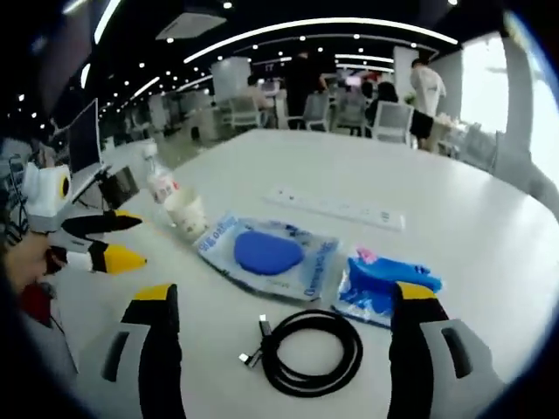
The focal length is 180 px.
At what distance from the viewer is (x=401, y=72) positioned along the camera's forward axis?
10.305ft

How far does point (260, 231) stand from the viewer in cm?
30.0

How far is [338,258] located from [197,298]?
8.17 inches

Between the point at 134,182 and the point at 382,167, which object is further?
the point at 134,182

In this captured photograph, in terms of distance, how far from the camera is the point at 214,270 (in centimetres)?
25.1

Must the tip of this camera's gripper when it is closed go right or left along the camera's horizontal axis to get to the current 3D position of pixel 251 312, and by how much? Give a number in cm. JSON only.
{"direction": "left", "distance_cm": 5.0}

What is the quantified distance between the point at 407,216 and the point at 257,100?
2.794m

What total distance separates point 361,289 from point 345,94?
9.212ft

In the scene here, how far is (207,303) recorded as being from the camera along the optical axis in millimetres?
206

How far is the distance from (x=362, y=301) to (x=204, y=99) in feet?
19.848

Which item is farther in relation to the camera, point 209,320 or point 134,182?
point 134,182

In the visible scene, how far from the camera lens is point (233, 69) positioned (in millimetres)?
4084

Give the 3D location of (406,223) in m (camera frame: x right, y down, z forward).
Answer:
(0.235, 0.034, 0.295)

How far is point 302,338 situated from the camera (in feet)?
0.547

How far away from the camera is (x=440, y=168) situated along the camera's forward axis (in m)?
0.485

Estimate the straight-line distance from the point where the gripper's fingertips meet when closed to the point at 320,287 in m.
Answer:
0.094

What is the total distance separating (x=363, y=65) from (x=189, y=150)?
5152 mm

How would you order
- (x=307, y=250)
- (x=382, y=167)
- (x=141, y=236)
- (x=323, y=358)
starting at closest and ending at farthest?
(x=323, y=358)
(x=307, y=250)
(x=141, y=236)
(x=382, y=167)

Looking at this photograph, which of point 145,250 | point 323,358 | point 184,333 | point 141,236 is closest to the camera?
point 323,358

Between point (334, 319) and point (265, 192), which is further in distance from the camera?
point (265, 192)

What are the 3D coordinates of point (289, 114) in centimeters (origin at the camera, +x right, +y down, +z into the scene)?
(9.6, -129.9, 241.1)

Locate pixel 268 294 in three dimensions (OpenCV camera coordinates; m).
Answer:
(-0.018, 0.113, 0.217)

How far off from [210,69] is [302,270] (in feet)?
19.458

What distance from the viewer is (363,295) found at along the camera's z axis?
7.39 inches

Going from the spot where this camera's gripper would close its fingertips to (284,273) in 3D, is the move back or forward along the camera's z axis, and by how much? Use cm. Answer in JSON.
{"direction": "forward", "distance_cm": 10.4}

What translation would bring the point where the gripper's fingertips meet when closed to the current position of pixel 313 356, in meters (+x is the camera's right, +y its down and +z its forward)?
(0.021, 0.105, 0.019)

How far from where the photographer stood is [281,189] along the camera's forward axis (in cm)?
42.1
